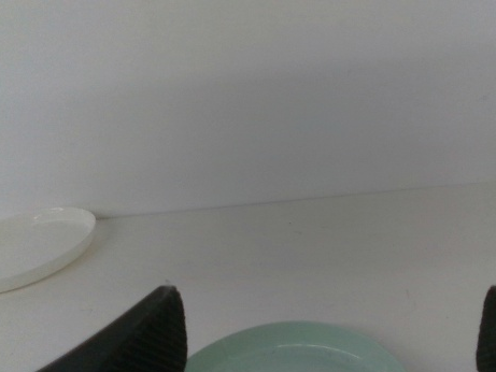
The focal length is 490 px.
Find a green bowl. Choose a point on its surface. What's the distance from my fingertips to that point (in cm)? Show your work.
Where the fingertips would meet: pixel (329, 327), depth ≈ 11.9 cm
Green bowl: pixel (296, 354), depth ≈ 38.3 cm
Ahead = object depth - fingertip depth = 38.3 - 11.9 = 26.4 cm
Right of the fingertips ≈ -1.0 cm
Down from the fingertips ≈ 9.2 cm
Straight-line distance = √(ahead² + right² + down²) = √(26.4² + (-1.0)² + 9.2²) = 28.0 cm
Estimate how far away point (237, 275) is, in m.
0.51
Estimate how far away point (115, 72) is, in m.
0.60
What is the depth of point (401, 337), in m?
0.39
